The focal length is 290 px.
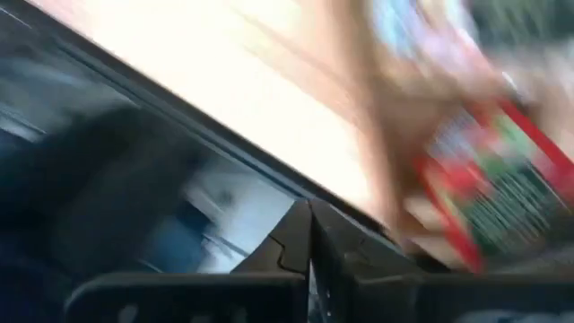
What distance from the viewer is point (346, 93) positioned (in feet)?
0.636

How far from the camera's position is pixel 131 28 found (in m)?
0.214

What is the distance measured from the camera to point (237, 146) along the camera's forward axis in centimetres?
25.3

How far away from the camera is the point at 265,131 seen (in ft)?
0.772

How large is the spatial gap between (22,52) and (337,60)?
0.258 meters

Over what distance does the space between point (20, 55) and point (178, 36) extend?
0.148m

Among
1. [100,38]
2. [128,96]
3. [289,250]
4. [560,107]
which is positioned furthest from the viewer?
[128,96]

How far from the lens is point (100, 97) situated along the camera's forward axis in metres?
0.261

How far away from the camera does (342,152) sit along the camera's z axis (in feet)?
0.737

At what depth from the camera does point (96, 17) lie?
0.217 metres

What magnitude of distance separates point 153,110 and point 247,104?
3.55 inches

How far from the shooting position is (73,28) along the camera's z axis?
0.231 m

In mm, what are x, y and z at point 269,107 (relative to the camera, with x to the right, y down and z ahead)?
(-12, -41, 219)

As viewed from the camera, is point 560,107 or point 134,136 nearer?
point 560,107

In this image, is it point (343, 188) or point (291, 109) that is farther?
point (343, 188)

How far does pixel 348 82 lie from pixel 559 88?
0.367ft

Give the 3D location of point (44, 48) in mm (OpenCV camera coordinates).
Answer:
(-200, -93, 239)
